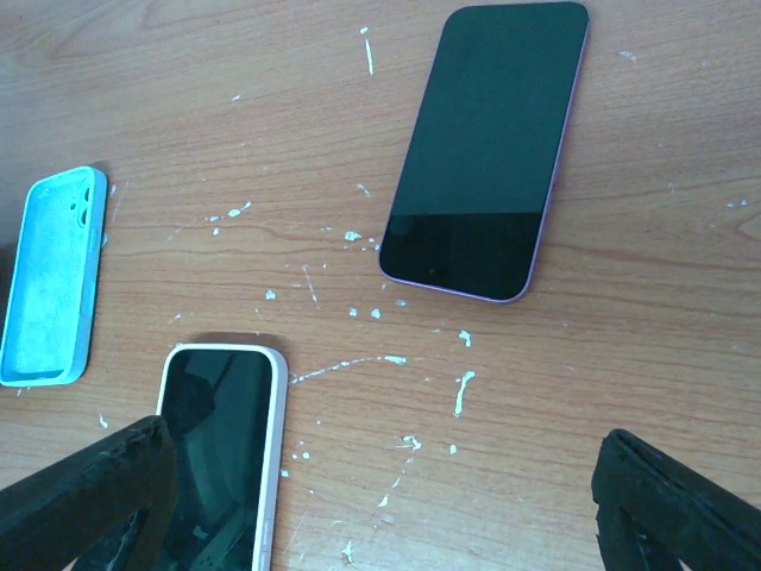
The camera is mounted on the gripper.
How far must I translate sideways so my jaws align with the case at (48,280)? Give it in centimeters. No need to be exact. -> 24 to the left
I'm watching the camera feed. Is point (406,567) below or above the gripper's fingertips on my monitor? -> below
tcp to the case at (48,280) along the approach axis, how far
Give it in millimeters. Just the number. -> 219
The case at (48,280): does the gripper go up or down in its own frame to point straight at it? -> down
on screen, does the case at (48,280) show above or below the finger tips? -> above
